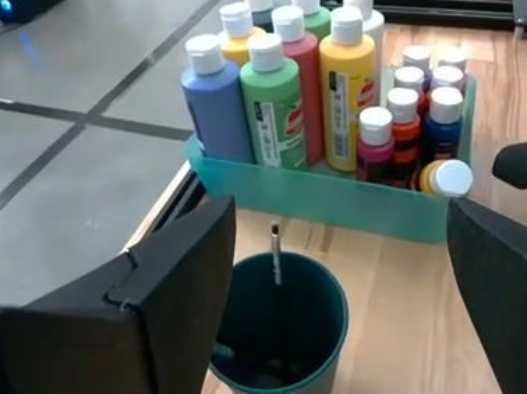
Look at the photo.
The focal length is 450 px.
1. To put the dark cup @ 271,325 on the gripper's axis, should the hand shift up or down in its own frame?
down
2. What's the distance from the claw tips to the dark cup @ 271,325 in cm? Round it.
approx. 21 centimeters
